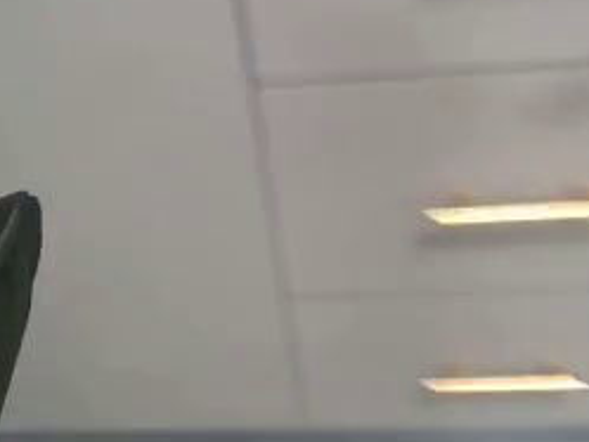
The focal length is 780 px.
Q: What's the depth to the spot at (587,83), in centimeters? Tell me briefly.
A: Measured from the camera, the spot at (587,83) is 56.9 cm away.
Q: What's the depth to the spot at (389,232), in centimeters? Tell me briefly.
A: Measured from the camera, the spot at (389,232) is 66.7 cm away.
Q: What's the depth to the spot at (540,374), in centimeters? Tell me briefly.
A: Measured from the camera, the spot at (540,374) is 78.6 cm away.
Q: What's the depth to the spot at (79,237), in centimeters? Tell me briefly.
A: Measured from the camera, the spot at (79,237) is 67.7 cm away.
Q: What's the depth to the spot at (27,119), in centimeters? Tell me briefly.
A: Measured from the camera, the spot at (27,119) is 59.7 cm away.
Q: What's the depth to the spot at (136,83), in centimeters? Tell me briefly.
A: Measured from the camera, the spot at (136,83) is 57.4 cm away.
